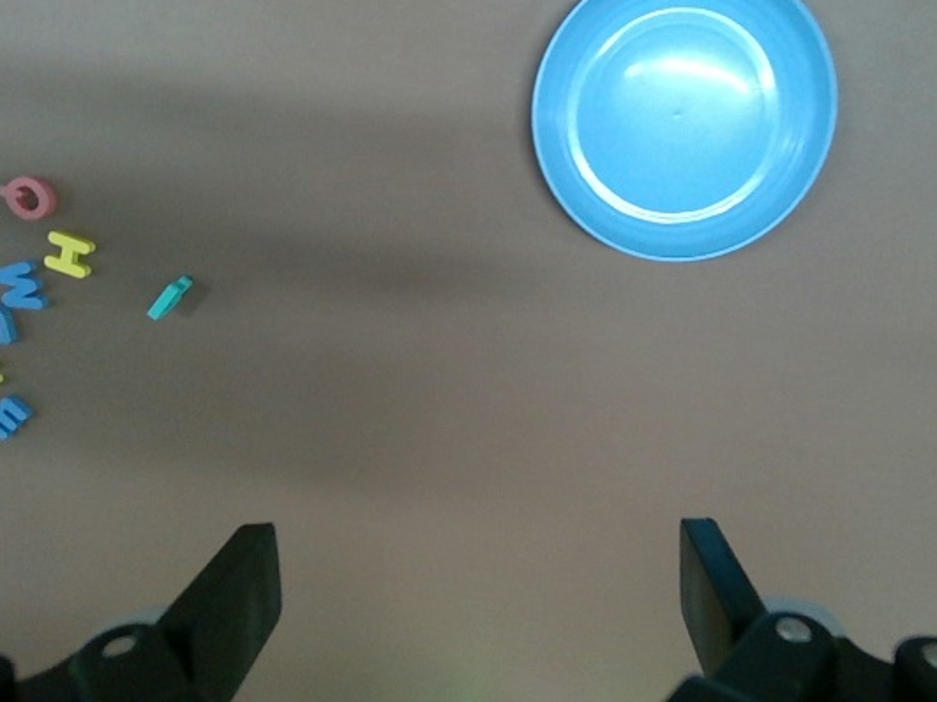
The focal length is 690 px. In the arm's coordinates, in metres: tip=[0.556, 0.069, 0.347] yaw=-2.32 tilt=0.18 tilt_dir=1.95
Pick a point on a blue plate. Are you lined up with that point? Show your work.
Blue plate: pixel (685, 89)
Spot straight below the gripper: (543, 231)
Error right in the image ≈ 0.096 m
Error up in the image ≈ 0.099 m
Image right, in the arm's axes = (cos(yaw), sin(yaw)) = (cos(-2.32), sin(-2.32)) = (-0.681, -0.732)
Image up, in the arm's axes = (-sin(yaw), cos(yaw)) = (0.732, -0.681)
Move = error right × image right + error up × image up = 0.096 × (-0.681, -0.732) + 0.099 × (0.732, -0.681) = (0.007, -0.138) m
Goal = tip + move = (0.556, 0.069) + (0.007, -0.138) = (0.563, -0.069) m
Distance to move = √(0.007² + (-0.138)²) = 0.138 m
Lined up (within 0.02 m)? 0.138 ≥ 0.02, so no
